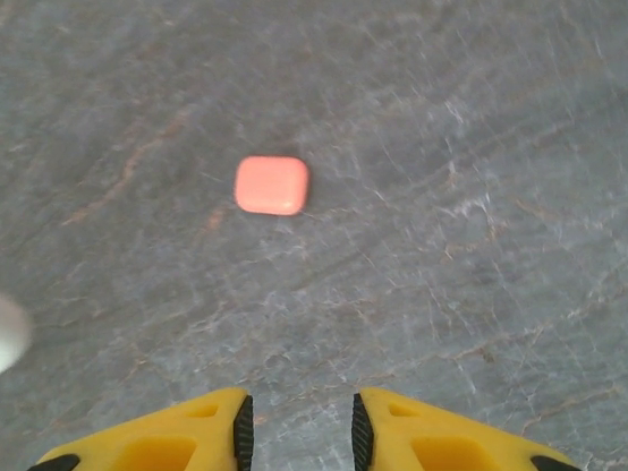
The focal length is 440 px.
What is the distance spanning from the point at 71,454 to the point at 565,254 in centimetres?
29.4

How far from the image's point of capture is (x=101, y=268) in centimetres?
42.2

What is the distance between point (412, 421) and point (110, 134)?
0.442m

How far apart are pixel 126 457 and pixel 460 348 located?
0.270m

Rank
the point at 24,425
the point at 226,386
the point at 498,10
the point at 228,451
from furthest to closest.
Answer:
1. the point at 24,425
2. the point at 226,386
3. the point at 498,10
4. the point at 228,451

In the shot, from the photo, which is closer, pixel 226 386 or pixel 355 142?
pixel 355 142

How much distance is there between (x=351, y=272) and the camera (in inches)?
13.06

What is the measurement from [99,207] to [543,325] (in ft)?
1.300

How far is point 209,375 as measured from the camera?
36.8cm

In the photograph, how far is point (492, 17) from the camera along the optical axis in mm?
311

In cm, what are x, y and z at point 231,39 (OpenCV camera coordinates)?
(-7.3, -17.3, 38.9)

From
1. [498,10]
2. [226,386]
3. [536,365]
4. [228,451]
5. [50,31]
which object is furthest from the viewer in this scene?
[50,31]

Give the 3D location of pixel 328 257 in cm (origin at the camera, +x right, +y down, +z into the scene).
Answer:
(1.1, 1.7, 33.9)

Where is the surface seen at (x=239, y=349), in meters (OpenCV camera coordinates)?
(-0.061, 0.093, 0.360)

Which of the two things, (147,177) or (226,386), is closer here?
(226,386)

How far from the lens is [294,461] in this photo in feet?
1.098

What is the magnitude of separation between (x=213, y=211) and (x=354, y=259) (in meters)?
0.132

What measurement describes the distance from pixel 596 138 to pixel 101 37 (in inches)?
17.86

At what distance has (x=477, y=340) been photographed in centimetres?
29.6

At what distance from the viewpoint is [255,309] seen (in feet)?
1.174

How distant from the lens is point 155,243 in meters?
0.401

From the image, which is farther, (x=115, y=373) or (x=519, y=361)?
(x=115, y=373)

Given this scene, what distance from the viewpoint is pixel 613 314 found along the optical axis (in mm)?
270
